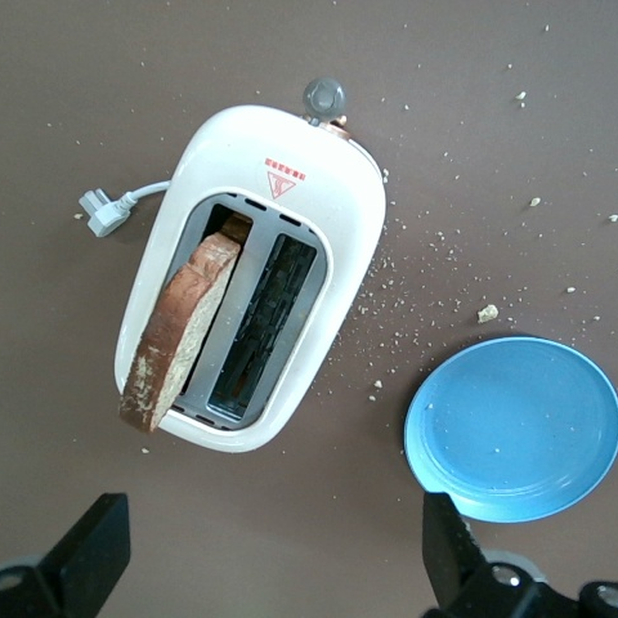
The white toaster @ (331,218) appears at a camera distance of 28.3 cm.
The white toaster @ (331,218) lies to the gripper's right.
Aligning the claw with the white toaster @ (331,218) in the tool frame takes 2.3 cm to the right and 10.6 cm up.
